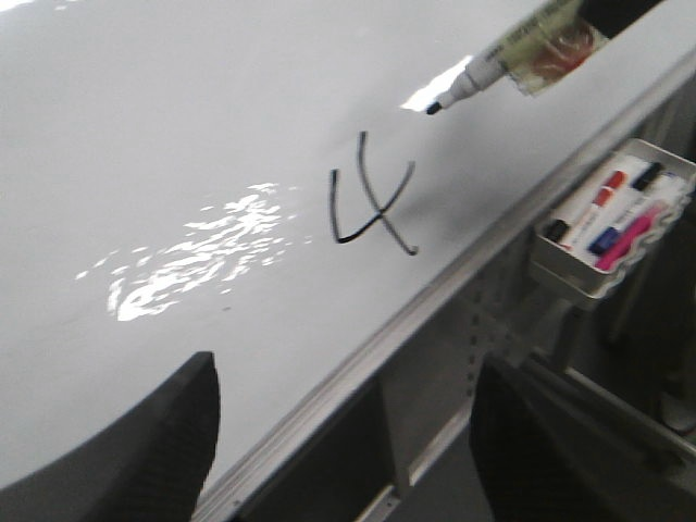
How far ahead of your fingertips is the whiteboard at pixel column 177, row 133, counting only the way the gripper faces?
About 0.186 m.

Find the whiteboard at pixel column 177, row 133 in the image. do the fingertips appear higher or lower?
In the image, the fingertips appear lower than the whiteboard at pixel column 177, row 133.

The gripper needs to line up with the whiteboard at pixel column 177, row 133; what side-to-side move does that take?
My estimate is 0.086 m to the left.

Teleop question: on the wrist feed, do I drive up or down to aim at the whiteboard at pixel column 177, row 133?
Should be up.

